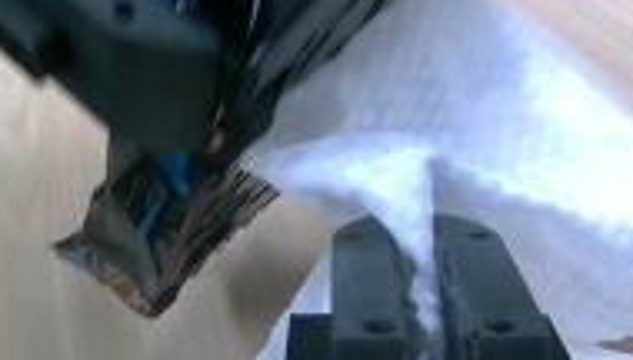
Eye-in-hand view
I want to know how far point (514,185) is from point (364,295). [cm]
4.2
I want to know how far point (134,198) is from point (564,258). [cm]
8.4
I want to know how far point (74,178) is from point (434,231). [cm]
24.1
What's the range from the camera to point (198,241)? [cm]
16.8
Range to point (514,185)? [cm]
11.3
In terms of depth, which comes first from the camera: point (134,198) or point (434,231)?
point (434,231)
